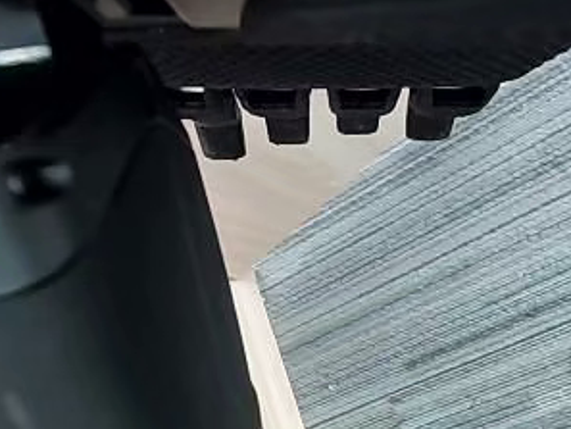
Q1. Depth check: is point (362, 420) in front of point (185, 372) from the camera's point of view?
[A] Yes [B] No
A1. B

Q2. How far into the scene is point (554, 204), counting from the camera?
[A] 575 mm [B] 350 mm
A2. A

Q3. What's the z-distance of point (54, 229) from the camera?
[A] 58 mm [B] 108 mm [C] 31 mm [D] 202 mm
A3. A

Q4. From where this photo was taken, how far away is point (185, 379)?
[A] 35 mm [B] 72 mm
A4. B

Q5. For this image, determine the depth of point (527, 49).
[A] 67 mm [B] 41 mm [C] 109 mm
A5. A

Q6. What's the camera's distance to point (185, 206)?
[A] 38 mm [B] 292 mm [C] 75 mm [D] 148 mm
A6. C

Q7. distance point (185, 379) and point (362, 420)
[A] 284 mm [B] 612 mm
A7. B

